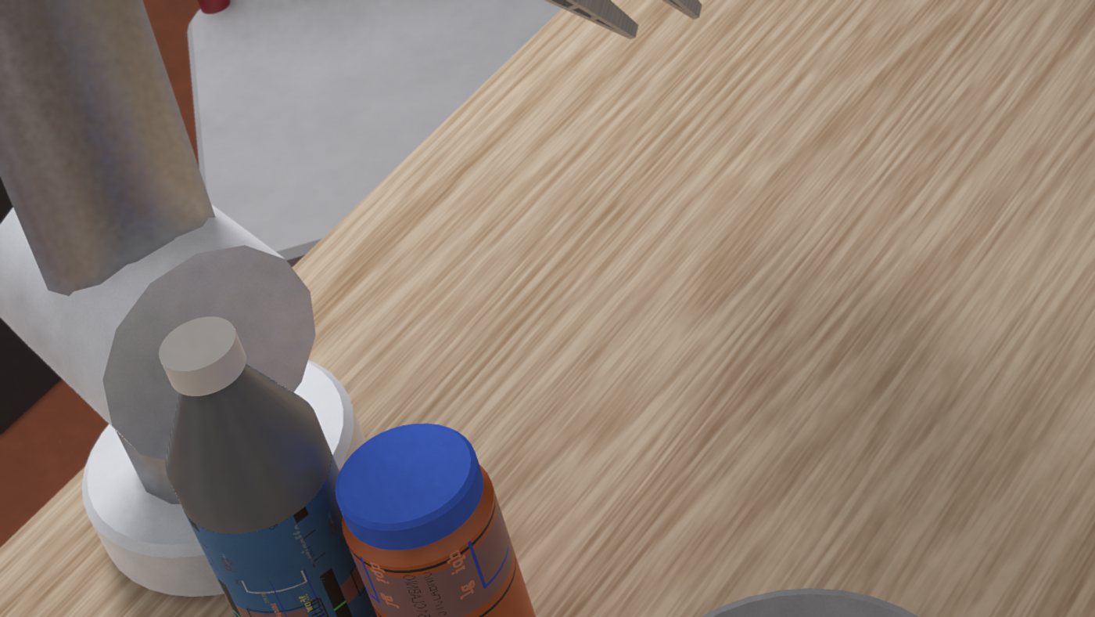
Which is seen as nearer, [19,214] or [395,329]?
[19,214]

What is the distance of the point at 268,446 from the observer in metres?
0.717

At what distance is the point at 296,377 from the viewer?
32.33 inches

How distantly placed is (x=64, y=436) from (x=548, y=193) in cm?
114.3

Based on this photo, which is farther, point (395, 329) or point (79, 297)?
point (395, 329)

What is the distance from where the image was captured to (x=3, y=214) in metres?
1.973

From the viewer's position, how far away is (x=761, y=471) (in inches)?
33.20

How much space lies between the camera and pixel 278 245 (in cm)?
142.4

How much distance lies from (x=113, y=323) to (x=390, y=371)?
21.8cm

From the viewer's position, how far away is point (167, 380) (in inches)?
30.59

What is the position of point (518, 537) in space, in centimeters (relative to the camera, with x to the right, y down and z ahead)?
(-1.3, 10.3, 84.4)

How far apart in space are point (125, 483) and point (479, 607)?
0.220 meters

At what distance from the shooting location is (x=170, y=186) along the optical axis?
2.497 feet

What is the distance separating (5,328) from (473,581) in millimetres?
1404

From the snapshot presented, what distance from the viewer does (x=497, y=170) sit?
3.467 ft

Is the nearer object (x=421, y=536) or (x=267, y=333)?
(x=421, y=536)

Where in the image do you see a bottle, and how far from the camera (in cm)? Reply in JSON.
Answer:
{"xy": [256, 481], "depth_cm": 71.6}

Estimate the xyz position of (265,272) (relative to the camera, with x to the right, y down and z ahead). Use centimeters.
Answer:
(-11.8, -1.5, 78.6)
